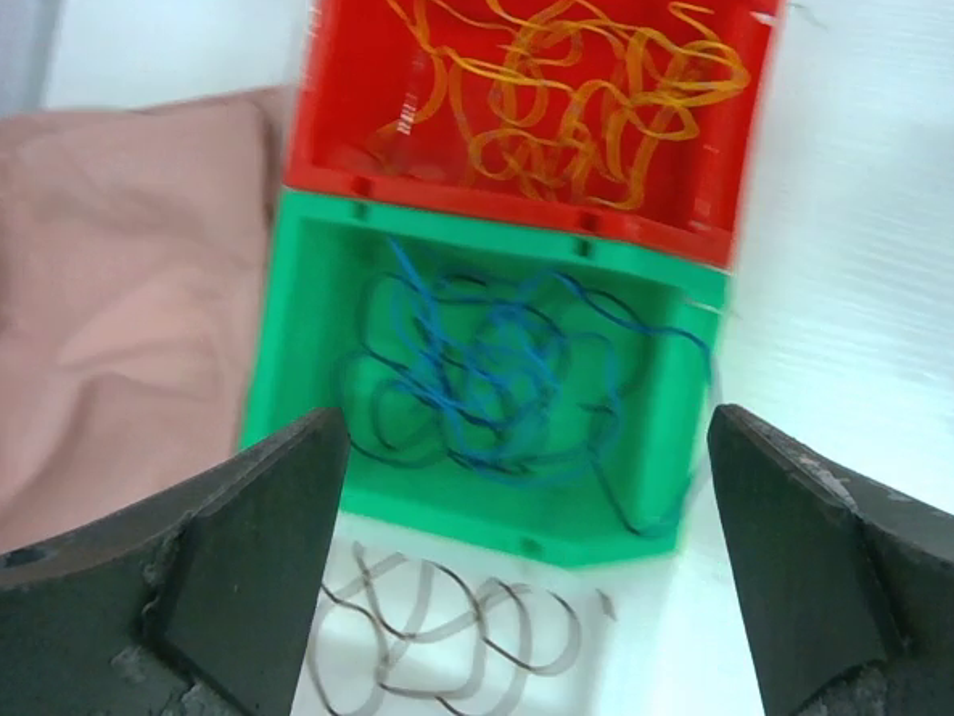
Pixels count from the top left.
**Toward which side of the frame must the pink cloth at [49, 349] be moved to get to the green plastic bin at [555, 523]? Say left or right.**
right

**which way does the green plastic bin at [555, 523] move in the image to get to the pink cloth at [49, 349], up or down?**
up

